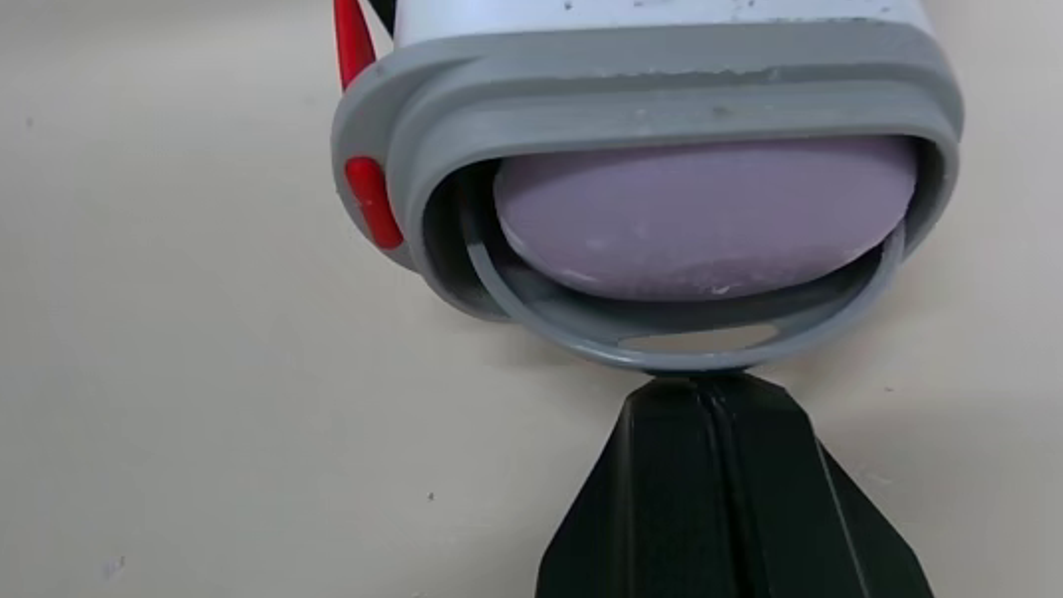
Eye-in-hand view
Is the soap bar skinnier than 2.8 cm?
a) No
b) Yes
b
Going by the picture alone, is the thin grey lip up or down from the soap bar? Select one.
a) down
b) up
a
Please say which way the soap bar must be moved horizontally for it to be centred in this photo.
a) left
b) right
a
